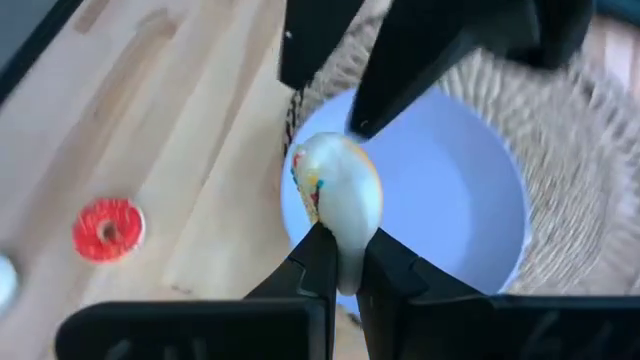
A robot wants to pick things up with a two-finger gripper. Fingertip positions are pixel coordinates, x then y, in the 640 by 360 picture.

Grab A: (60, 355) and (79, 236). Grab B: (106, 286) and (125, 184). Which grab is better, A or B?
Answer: B

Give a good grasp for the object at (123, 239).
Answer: [[93, 276], [136, 190]]

